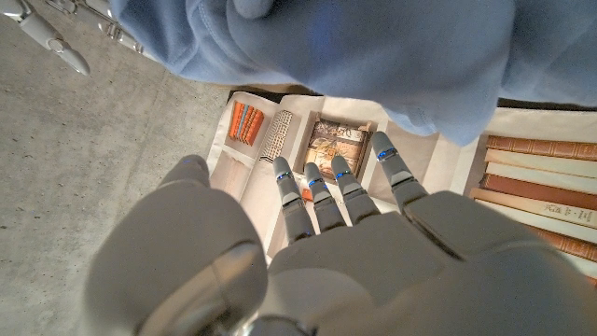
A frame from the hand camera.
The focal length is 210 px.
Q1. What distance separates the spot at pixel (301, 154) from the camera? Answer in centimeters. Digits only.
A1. 50.6

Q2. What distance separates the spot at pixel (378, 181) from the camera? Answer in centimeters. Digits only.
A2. 41.3

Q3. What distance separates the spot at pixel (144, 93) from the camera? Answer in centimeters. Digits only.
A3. 71.8

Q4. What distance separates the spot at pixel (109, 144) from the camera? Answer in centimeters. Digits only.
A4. 67.9

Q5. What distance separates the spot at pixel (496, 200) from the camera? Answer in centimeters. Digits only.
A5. 30.7

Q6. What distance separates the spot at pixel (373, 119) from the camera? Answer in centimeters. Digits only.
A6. 43.5

